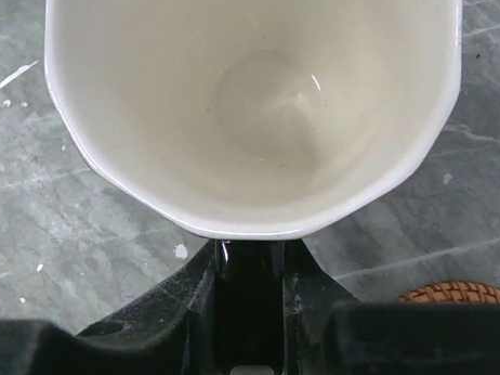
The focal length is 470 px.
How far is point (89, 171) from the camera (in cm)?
22.5
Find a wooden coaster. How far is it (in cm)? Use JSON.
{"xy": [442, 289], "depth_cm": 21.8}
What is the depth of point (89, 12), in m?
0.10
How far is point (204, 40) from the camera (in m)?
0.14
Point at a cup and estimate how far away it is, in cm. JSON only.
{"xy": [253, 44], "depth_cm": 15.2}
